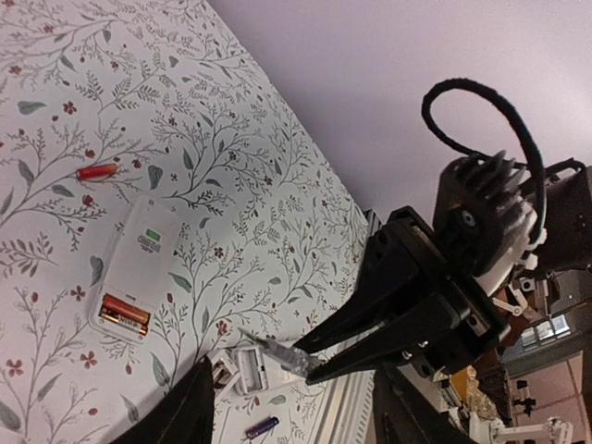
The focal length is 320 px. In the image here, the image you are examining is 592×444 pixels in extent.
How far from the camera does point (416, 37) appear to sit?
0.579m

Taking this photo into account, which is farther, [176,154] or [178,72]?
[178,72]

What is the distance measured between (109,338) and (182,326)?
3.02 inches

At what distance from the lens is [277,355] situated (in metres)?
0.135

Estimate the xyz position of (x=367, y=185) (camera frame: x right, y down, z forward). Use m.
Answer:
(0.190, -0.082, 0.784)

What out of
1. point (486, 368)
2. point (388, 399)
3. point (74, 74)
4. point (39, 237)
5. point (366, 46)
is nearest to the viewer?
point (388, 399)

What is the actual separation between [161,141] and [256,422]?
0.339m

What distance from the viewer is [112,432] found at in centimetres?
17.9

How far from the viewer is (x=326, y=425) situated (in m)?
0.362

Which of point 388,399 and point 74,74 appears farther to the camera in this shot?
point 74,74

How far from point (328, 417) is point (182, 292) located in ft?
0.876

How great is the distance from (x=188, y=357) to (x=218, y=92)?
41.2 cm

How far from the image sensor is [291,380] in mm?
337

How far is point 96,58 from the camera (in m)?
0.309

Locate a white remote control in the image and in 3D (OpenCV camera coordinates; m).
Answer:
[140, 264], at (-0.135, 0.041, 0.255)

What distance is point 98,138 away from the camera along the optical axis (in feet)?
0.923

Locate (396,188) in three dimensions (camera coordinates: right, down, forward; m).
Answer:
(0.260, -0.074, 0.764)

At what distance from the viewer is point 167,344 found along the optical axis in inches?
10.16
